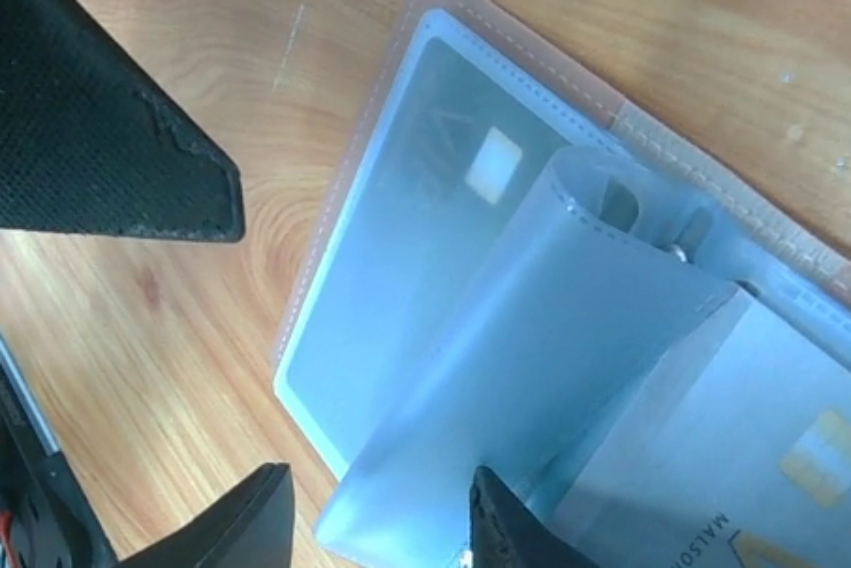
Is the pale credit card at (769, 501) to the gripper's left or to its right?
Answer:
right
